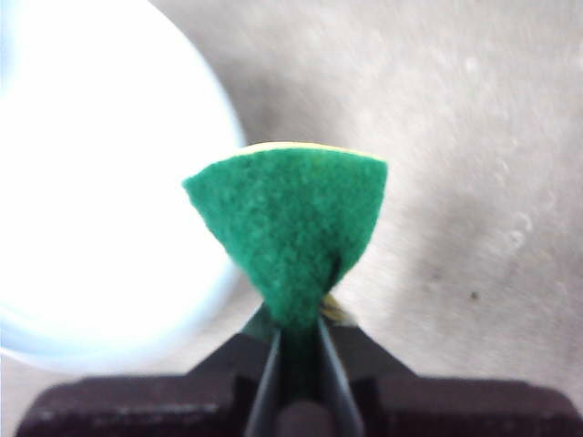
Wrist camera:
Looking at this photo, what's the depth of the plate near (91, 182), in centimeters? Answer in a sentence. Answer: Seen from the camera, the plate near (91, 182) lies at a depth of 24.4 cm.
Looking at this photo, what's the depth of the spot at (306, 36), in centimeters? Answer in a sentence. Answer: Seen from the camera, the spot at (306, 36) lies at a depth of 33.4 cm.
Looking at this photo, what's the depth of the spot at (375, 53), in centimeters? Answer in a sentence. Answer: Seen from the camera, the spot at (375, 53) lies at a depth of 31.7 cm.
